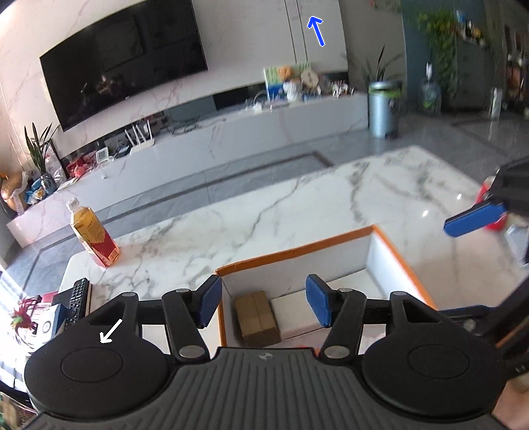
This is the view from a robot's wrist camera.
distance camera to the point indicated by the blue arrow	147.6 cm
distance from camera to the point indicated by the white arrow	5.6 cm
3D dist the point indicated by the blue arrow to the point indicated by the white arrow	222.9 cm
